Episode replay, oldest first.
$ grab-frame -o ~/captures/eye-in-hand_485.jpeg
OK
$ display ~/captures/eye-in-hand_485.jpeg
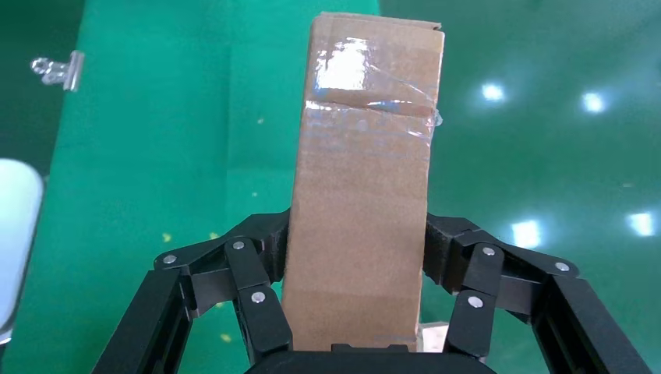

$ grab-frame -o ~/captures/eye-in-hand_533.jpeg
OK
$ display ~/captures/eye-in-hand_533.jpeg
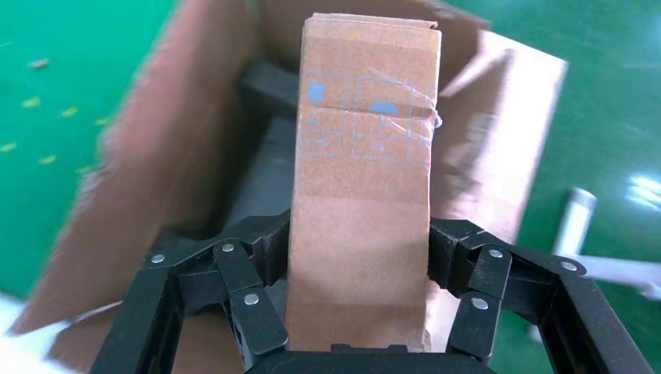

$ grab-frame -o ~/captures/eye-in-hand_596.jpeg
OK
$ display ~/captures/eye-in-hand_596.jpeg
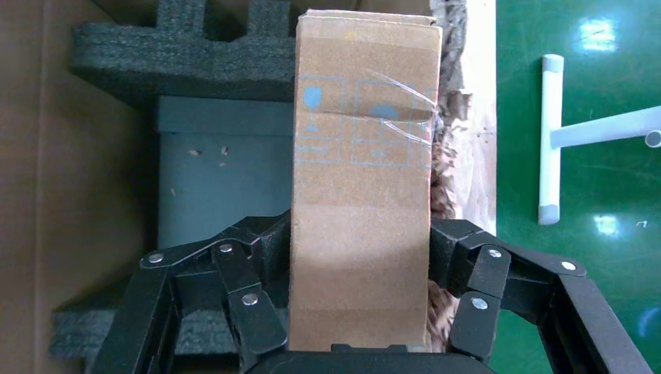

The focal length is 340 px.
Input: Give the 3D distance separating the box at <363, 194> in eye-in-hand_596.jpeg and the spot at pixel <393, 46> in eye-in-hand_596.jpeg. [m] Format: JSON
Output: {"answer_m": 0.054}
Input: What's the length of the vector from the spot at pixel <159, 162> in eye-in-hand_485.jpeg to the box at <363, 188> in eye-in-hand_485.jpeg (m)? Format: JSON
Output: {"answer_m": 0.549}
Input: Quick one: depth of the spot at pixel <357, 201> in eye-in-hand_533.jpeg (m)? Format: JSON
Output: {"answer_m": 0.124}
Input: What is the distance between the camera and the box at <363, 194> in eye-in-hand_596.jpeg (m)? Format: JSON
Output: {"answer_m": 0.124}
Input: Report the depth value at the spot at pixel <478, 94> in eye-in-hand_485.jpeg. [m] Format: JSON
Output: {"answer_m": 0.731}
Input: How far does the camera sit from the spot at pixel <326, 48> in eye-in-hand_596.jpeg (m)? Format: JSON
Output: {"answer_m": 0.121}
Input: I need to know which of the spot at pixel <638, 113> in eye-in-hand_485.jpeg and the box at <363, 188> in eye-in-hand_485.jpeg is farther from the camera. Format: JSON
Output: {"answer": "spot at pixel <638, 113> in eye-in-hand_485.jpeg"}
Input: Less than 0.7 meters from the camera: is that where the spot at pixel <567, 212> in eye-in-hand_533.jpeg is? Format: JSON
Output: {"answer": true}
